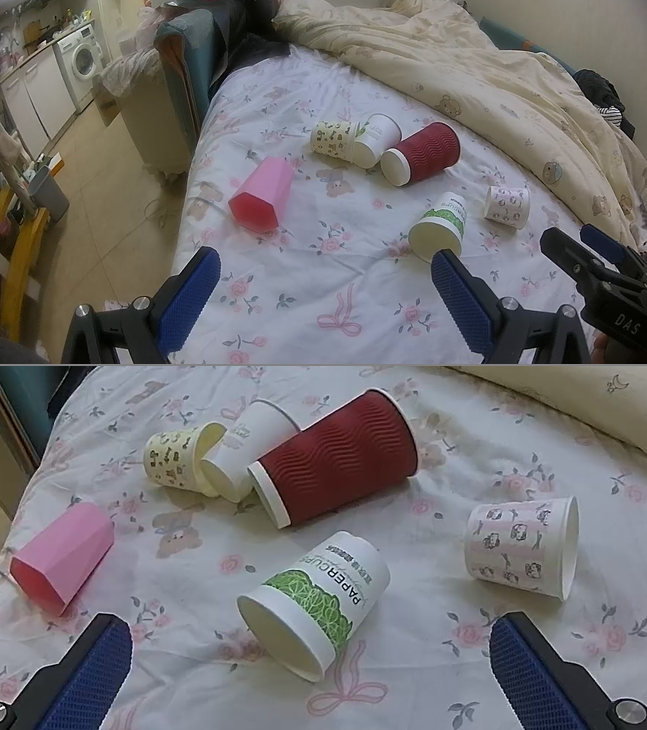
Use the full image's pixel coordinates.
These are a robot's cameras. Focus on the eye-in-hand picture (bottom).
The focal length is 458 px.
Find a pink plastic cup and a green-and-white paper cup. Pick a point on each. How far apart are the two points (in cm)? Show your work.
Pink plastic cup: at (63, 557), depth ≈ 33.8 cm
Green-and-white paper cup: at (318, 601), depth ≈ 25.7 cm
Gap in the image plane ≈ 21.0 cm
Depth gap = 33.8 - 25.7 = 8.1 cm
Total distance = sqrt(gap in the image plane^2 + depth gap^2) = sqrt(21.0^2 + 8.1^2) = 22.5 cm
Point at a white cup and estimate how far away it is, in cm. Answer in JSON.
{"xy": [247, 459], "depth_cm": 39.3}
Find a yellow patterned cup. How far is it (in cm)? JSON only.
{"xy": [176, 457], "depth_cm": 40.3}
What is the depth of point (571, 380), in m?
0.367
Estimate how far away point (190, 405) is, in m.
0.550
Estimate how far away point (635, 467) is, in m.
0.328
